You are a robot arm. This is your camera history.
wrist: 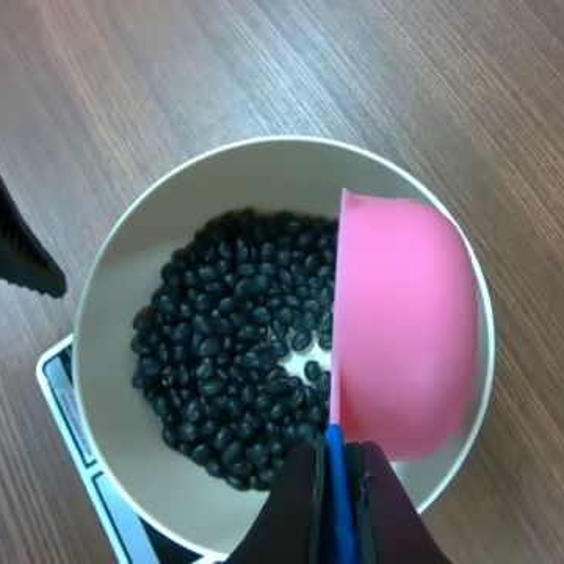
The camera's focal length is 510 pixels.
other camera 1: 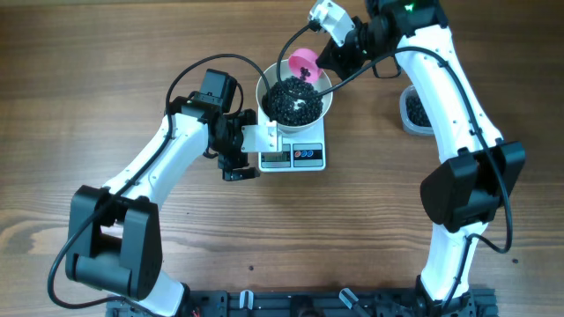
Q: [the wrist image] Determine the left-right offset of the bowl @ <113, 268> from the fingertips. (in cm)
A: left by 9.9
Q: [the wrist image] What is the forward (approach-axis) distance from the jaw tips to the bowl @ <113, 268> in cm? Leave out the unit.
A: 12.9
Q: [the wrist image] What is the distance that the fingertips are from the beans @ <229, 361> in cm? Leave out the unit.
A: 15.9
